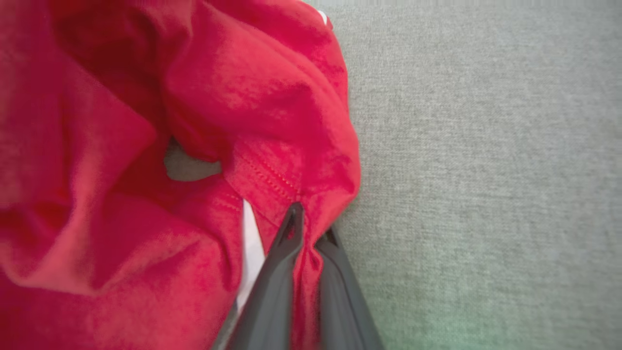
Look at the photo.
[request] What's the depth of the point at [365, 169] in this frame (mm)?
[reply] Its depth is about 109 millimetres.
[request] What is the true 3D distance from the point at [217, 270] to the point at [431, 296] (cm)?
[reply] They're about 7.9 centimetres apart.
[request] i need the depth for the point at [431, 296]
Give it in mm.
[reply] Close to 83 millimetres.
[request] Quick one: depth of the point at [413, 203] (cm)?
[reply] It's about 9.8 centimetres away.
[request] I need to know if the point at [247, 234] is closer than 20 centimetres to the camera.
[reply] yes
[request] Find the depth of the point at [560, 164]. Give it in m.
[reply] Its depth is about 0.094 metres.
